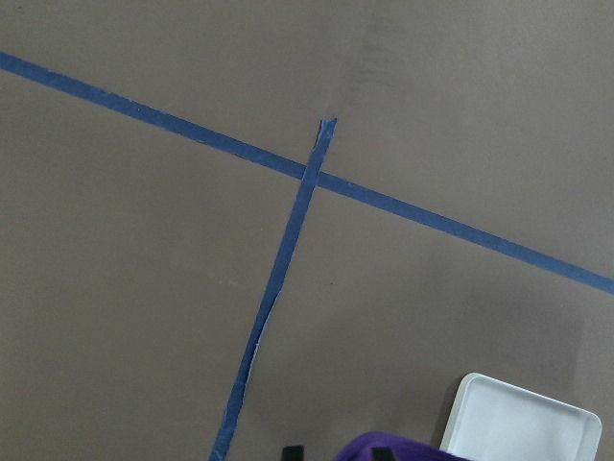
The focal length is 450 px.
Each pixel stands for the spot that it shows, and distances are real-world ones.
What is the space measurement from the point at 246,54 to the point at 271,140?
0.187 feet

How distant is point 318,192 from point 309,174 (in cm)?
1.3

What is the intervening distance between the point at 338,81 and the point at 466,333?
0.188 m

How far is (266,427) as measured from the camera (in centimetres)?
27.4

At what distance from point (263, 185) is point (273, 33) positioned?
0.099 metres

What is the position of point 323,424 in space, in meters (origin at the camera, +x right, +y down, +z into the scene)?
(0.010, 0.120, 0.280)

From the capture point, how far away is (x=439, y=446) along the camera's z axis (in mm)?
292

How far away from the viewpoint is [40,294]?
0.840 ft

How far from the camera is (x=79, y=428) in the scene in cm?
25.6

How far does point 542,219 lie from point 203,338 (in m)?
0.243

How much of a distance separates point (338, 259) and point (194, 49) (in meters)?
0.159

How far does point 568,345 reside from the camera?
312 mm

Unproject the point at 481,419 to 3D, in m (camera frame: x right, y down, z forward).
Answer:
(0.116, 0.124, 0.297)

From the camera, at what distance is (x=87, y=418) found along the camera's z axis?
257 mm

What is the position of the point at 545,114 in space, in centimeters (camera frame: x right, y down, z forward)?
(16.9, -8.4, 31.7)

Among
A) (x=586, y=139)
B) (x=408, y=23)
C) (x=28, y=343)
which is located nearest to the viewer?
(x=28, y=343)

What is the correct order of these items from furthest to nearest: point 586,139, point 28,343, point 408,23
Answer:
point 586,139, point 408,23, point 28,343

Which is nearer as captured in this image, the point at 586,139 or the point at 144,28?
the point at 144,28

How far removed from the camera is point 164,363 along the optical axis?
0.266 metres

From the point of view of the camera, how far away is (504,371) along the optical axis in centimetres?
30.3

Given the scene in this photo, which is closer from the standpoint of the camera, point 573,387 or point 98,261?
point 98,261

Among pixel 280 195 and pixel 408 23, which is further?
pixel 408 23

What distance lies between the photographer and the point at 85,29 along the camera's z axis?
266mm
